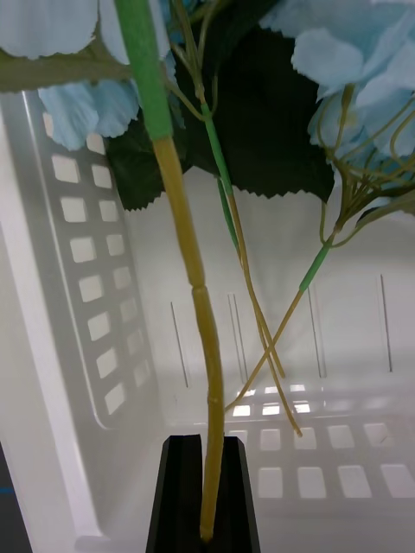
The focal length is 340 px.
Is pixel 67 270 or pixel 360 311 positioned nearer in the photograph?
pixel 67 270

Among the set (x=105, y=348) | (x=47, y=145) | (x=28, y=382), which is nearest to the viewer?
(x=47, y=145)

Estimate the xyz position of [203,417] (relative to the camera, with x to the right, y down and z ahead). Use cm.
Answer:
(-0.2, 11.8, 28.3)

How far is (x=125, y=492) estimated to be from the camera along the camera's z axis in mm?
221

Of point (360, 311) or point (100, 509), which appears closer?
point (100, 509)

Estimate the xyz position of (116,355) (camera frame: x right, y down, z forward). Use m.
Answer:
(-0.062, 0.055, 0.234)

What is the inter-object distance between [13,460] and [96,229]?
276 millimetres

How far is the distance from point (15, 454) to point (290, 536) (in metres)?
0.290

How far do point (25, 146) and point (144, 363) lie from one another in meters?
0.173

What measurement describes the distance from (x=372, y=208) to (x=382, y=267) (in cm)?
6.5

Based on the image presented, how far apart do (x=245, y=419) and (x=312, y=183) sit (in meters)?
0.191

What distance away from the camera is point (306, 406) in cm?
26.4

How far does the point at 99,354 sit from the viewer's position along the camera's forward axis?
0.714 feet

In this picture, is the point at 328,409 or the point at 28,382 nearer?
the point at 328,409

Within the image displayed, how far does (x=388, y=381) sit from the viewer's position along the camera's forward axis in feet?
0.817

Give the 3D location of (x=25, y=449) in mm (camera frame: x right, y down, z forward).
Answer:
(-181, 174, 337)

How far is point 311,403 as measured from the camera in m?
0.263

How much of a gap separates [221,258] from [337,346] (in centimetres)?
10.9

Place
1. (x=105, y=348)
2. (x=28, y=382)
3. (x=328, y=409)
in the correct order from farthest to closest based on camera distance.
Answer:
(x=28, y=382) → (x=328, y=409) → (x=105, y=348)

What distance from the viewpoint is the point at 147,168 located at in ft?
0.751

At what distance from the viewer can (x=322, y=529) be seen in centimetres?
17.9

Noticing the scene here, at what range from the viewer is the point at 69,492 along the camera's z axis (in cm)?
19.7

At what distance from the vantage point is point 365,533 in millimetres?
173
